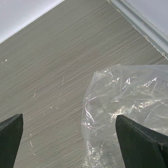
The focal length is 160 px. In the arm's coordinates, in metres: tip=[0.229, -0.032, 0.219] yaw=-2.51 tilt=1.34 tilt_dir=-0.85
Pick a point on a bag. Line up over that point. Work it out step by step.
Bag: pixel (138, 109)
Going straight down, the gripper lands at: (107, 149)
Offset right in the picture ~ 0.073 m
Offset up in the picture ~ 0.076 m
Picture right, in the arm's axes = (cos(yaw), sin(yaw)) = (cos(-2.51), sin(-2.51)) = (-0.807, -0.590)
Picture up, in the arm's axes = (-sin(yaw), cos(yaw)) = (0.590, -0.807)
Move = offset right * picture right + offset up * picture up = 0.073 * (-0.807, -0.590) + 0.076 * (0.590, -0.807) = (-0.014, -0.104) m
Target = tip + move = (0.229, -0.032) + (-0.014, -0.104) = (0.215, -0.136) m
Distance to move = sqrt((-0.014)**2 + (-0.104)**2) = 0.105 m
Lined up already (within 0.02 m)? 0.105 >= 0.02, so no
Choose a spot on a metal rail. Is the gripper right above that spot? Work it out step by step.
Metal rail: pixel (154, 34)
Going straight down, the gripper lands at: (107, 149)
Offset right in the picture ~ 0.143 m
Offset up in the picture ~ 0.263 m
Picture right, in the arm's axes = (cos(yaw), sin(yaw)) = (cos(-2.51), sin(-2.51)) = (-0.807, -0.590)
Picture up, in the arm's axes = (-sin(yaw), cos(yaw)) = (0.590, -0.807)
Move = offset right * picture right + offset up * picture up = 0.143 * (-0.807, -0.590) + 0.263 * (0.590, -0.807) = (0.040, -0.297) m
Target = tip + move = (0.229, -0.032) + (0.040, -0.297) = (0.269, -0.329) m
Distance to move = sqrt(0.040**2 + (-0.297)**2) = 0.300 m
Lined up (within 0.02 m)? 0.300 >= 0.02, so no
